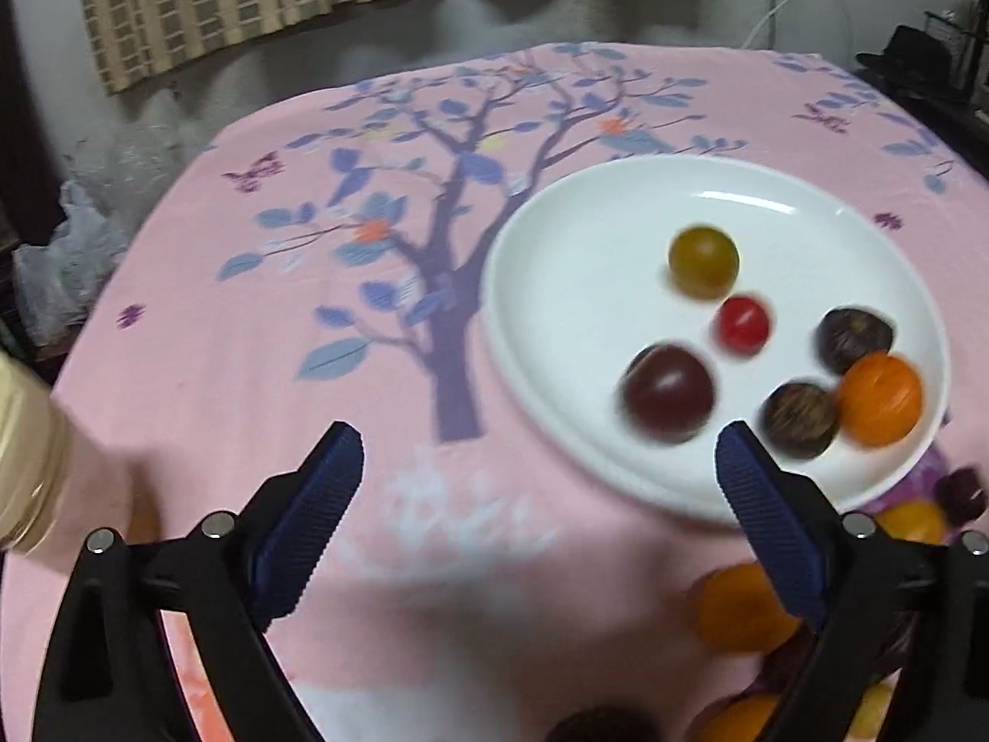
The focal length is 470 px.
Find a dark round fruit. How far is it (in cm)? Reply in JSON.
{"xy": [665, 383], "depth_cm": 17.2}
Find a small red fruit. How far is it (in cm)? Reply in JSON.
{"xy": [742, 320], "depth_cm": 21.1}
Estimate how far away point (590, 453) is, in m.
0.162
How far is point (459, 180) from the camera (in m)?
0.356
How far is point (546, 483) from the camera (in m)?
0.188
